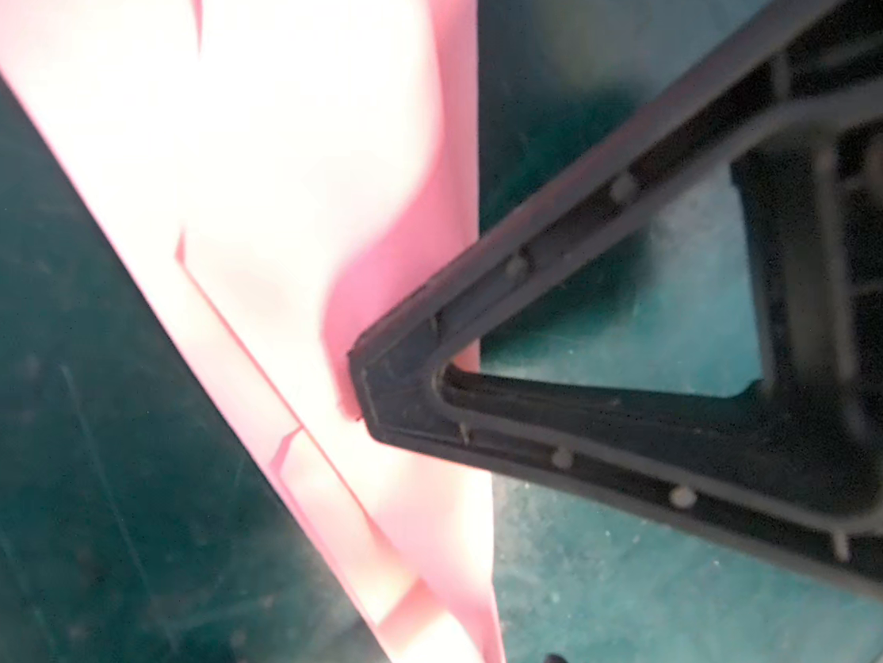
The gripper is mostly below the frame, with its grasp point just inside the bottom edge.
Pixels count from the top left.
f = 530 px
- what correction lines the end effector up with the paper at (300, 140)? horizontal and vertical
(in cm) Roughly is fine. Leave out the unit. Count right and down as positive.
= (-1, -8)
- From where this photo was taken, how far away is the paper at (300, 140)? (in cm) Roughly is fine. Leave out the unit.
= 8
